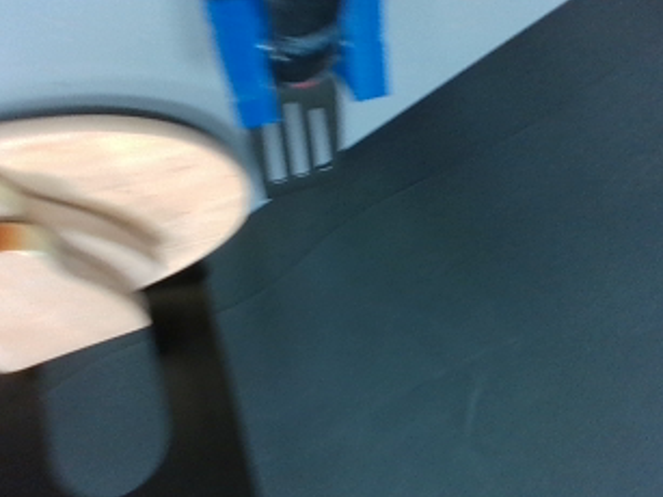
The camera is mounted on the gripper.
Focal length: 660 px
[request] From the blue-handled fork at pixel (305,74), how far is the round wooden board at pixel (100,204) (cm)? Use a full sentence.
[reply] The segment joining the blue-handled fork at pixel (305,74) and the round wooden board at pixel (100,204) has a length of 11.1 cm.
[request] In this image, is the point at (96,394) over 40 cm away from the camera?
[reply] yes
[request] How far is the blue-handled fork at pixel (305,74) from me, looking through this camera (cm)? Use a full sentence.
[reply] The z-distance from the camera to the blue-handled fork at pixel (305,74) is 20.6 cm.
[request] Which is farther from the spot the photo was taken from, the point at (497,57) or the round wooden board at pixel (100,204)? Use a full sentence.
[reply] For the point at (497,57) versus the round wooden board at pixel (100,204), the deeper object is the point at (497,57).
[request] From this vantage point, how far off is the point at (296,346) (cm)? Use a full sentence.
[reply] The distance between the camera and the point at (296,346) comes out to 47.8 cm.
[request] Determine the distance from the point at (627,444) to the point at (96,394). (in cm) Use a full sentence.
[reply] The real-world distance between the point at (627,444) and the point at (96,394) is approximately 40.9 cm.
[request] Which is nearer in depth, the point at (627,444) or the point at (376,433)? Use a full sentence.
[reply] Between the point at (627,444) and the point at (376,433), the one closer to the camera is the point at (627,444).
[request] Tell me the distance from the camera to the point at (225,364). (in cm) Use a full sentence.
[reply] The point at (225,364) is at a depth of 31.5 cm.
